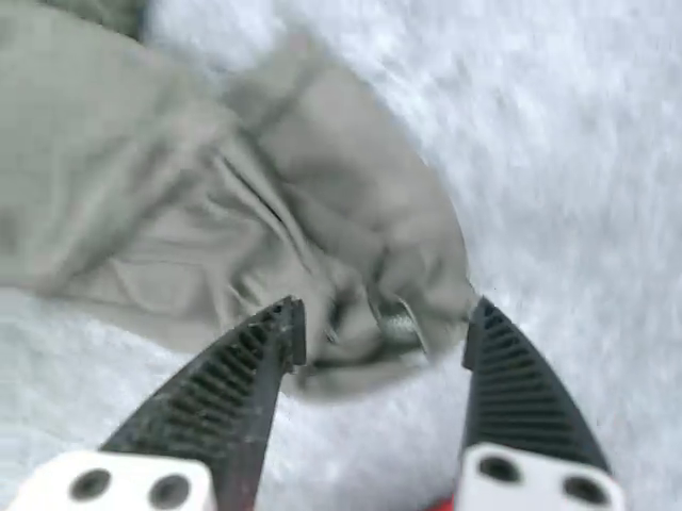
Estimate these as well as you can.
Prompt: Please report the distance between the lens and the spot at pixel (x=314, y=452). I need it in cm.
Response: 24.3

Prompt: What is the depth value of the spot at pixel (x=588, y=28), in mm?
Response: 189

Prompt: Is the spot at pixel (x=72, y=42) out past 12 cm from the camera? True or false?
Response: True

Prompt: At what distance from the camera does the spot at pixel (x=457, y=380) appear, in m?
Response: 0.233

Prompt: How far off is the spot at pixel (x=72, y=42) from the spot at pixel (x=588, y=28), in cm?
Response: 20.1

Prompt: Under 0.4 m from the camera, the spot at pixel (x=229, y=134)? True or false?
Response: True

